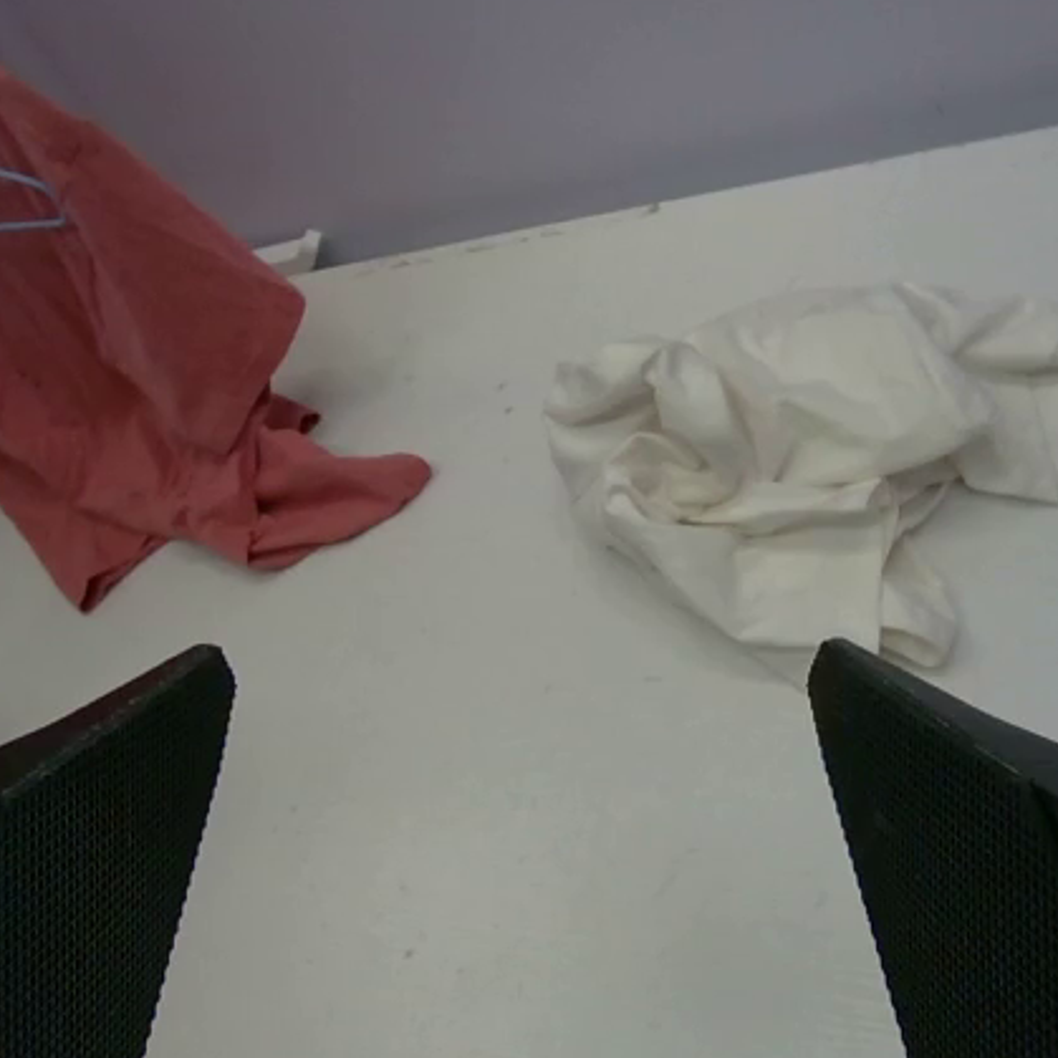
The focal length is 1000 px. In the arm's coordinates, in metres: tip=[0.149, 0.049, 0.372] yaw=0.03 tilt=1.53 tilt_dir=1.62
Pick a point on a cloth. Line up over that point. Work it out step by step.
Cloth: at (758, 455)
Going straight down, the gripper lands at: (853, 1047)
Gap right in the image ≈ 0.010 m, ignoring height (the point only appears left of the landing spot because of the viewpoint)
Gap up in the image ≈ 0.278 m
Image right, in the arm's axes = (cos(yaw), sin(yaw)) = (cos(0.03), sin(0.03)) = (1.000, 0.030)
Image up, in the arm's axes = (-sin(yaw), cos(yaw)) = (-0.030, 1.000)
Move = gap right × image right + gap up × image up = 0.010 × (1.000, 0.030) + 0.278 × (-0.030, 1.000) = (0.002, 0.278) m
Target = tip + move = (0.149, 0.049) + (0.002, 0.278) = (0.151, 0.327) m
Length of the move = √(0.002² + 0.278²) = 0.278 m
Already lined up (within 0.02 m)? 0.278 ≥ 0.02, so no
